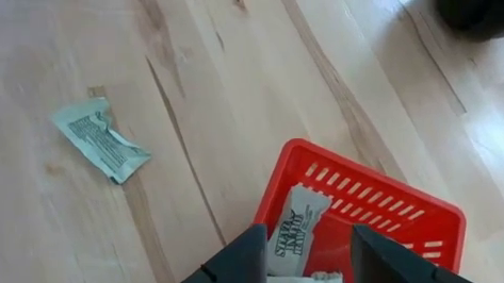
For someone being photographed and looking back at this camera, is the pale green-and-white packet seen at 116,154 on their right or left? right
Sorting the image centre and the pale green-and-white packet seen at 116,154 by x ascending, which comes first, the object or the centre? the object
